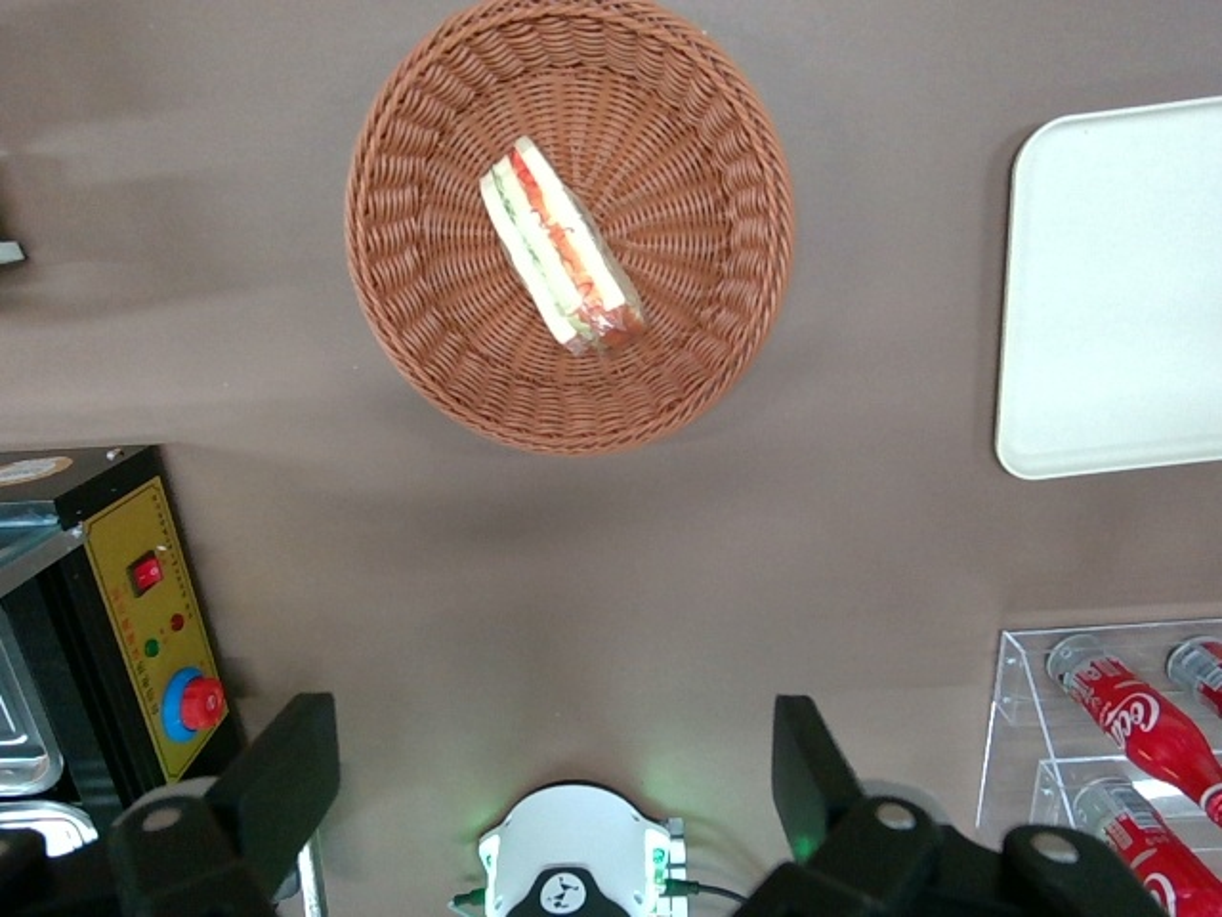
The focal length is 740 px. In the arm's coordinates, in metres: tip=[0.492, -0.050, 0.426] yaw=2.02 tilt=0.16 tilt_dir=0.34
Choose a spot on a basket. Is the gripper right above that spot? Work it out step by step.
Basket: at (652, 125)
Where the gripper would land: (605, 362)
Offset right in the image ≈ 0.033 m
Offset up in the image ≈ 0.161 m
Image right, in the arm's axes = (cos(yaw), sin(yaw)) = (cos(2.02), sin(2.02)) = (-0.434, 0.901)
Image up, in the arm's axes = (-sin(yaw), cos(yaw)) = (-0.901, -0.434)
Move = offset right × image right + offset up × image up = 0.033 × (-0.434, 0.901) + 0.161 × (-0.901, -0.434) = (-0.159, -0.040) m
New position = tip + move = (0.492, -0.050) + (-0.159, -0.040) = (0.333, -0.090) m
Distance to move = √((-0.159)² + (-0.040)²) = 0.164 m
Lined up (within 0.02 m)? 0.164 ≥ 0.02, so no
